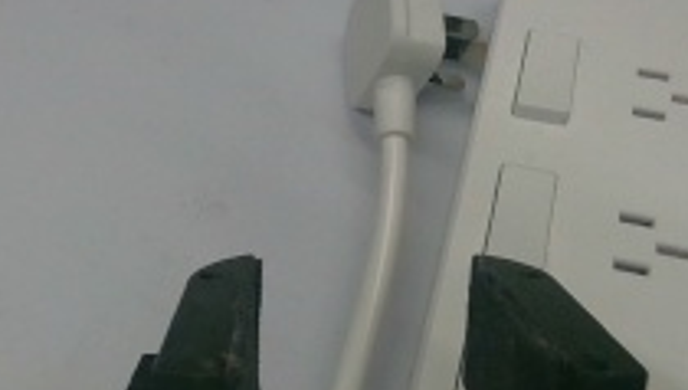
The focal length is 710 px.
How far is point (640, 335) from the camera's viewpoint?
0.156 meters

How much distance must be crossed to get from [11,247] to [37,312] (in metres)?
0.024

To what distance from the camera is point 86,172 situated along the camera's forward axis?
21.5 centimetres

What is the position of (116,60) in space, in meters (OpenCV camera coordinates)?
(-0.075, -0.044, 0.236)

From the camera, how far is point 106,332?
0.188 metres

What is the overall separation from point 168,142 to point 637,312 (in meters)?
0.139

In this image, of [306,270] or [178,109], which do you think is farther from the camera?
[178,109]

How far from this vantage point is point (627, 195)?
17.5 cm

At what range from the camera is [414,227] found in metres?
0.200

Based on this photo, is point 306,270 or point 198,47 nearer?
point 306,270

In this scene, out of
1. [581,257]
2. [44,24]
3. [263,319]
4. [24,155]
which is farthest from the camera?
[44,24]

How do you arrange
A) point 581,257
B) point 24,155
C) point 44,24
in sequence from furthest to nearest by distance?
point 44,24
point 24,155
point 581,257

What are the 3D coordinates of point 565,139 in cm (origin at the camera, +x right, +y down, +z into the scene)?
(5.5, -1.3, 18.3)

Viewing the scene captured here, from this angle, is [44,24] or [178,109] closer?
[178,109]

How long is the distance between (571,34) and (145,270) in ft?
0.436

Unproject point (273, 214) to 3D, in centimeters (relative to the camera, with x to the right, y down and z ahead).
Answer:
(-2.0, 0.6, 20.5)

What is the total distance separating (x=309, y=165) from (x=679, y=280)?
10.3 centimetres

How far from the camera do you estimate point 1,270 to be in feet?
0.653

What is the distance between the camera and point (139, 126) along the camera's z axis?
0.730 feet

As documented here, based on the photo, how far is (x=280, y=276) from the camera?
19.5 centimetres

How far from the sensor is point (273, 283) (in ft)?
0.637

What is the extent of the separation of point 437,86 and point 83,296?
0.399 ft

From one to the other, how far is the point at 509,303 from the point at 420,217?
11.1cm
